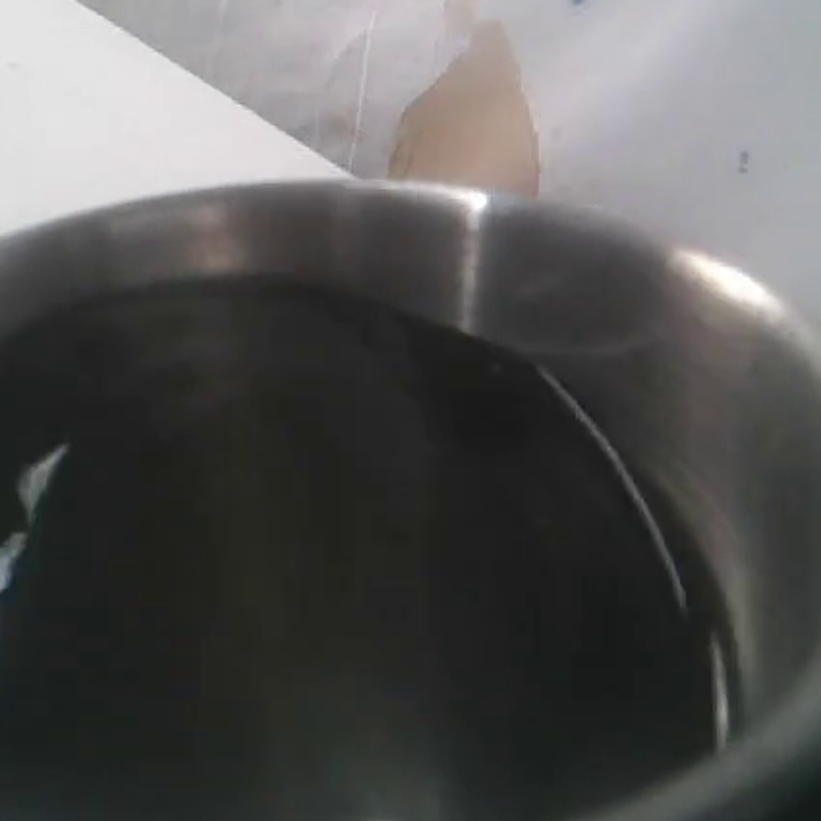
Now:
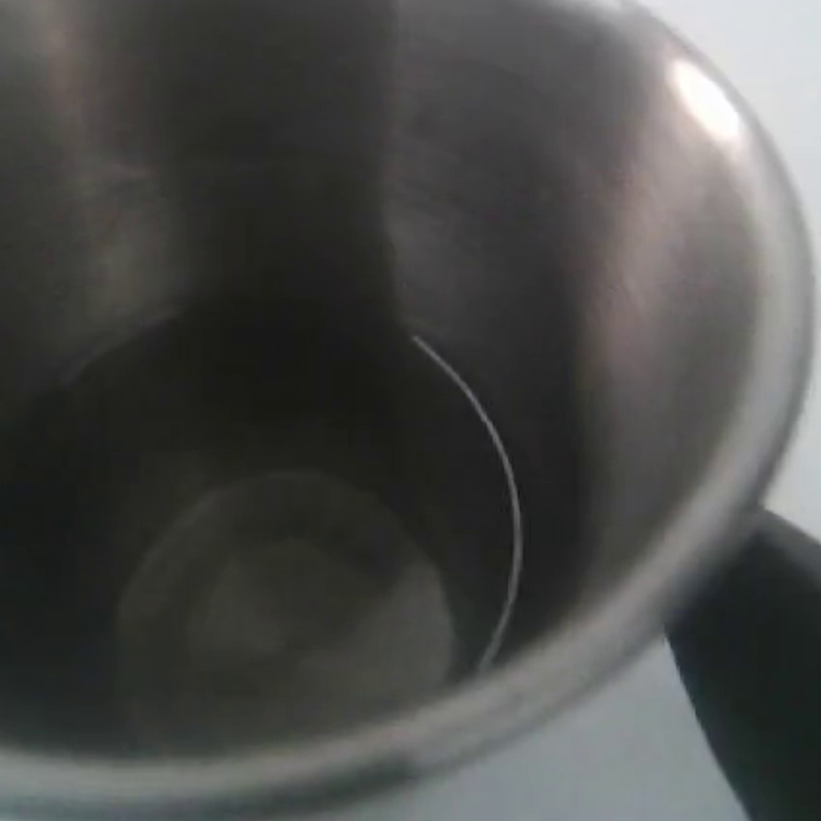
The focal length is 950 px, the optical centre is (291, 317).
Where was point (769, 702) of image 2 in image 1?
on the gripper
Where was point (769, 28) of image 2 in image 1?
out of view
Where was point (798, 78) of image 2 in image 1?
out of view
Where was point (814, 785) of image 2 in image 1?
on the gripper
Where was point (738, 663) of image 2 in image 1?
on the gripper
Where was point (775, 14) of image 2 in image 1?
out of view
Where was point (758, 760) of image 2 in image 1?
on the gripper
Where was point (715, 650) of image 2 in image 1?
on the gripper
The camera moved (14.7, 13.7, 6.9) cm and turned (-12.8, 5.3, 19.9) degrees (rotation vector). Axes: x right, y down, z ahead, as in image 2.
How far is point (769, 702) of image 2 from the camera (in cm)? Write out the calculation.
Match in image 1: it moves with the camera, so can't triangulate
Depth ≈ 8.2 cm
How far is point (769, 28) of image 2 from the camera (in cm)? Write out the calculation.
Match in image 1: out of view, so can't triangulate
Depth ≈ 26.2 cm
